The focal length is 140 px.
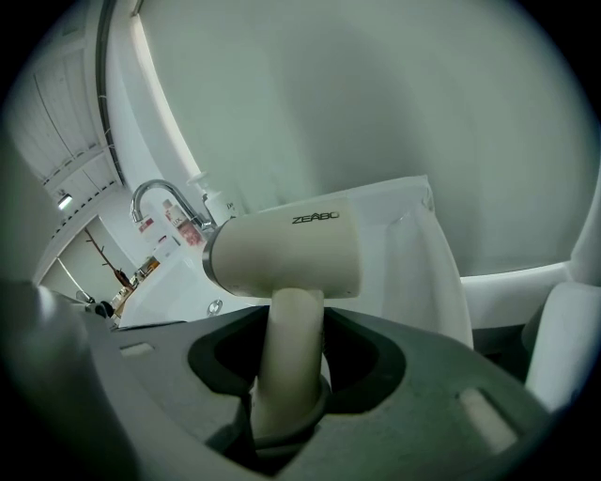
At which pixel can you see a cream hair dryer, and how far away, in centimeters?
[283, 256], 7.9 centimeters

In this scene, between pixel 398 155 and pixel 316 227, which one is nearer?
pixel 316 227

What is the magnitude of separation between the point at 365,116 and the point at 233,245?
0.307m

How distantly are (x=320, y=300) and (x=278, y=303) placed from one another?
1.02 inches

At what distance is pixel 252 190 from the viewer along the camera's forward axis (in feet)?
1.507

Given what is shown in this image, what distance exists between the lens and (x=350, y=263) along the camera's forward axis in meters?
0.074

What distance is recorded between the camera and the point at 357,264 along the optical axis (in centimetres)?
7.4

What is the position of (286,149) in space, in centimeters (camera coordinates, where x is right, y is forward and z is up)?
(-3.3, 31.5, 22.1)

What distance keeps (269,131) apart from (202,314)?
0.590 meters

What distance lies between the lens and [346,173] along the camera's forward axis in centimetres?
29.1

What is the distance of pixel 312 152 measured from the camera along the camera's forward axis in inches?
11.63

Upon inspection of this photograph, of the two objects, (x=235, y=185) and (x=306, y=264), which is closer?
(x=306, y=264)

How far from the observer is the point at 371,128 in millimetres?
211

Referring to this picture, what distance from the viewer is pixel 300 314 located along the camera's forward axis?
78 mm

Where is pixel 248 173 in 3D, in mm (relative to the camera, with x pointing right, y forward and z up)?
(-167, 418, 214)

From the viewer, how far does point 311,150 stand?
0.293 metres

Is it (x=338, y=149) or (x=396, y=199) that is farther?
(x=338, y=149)

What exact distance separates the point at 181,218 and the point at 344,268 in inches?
23.11
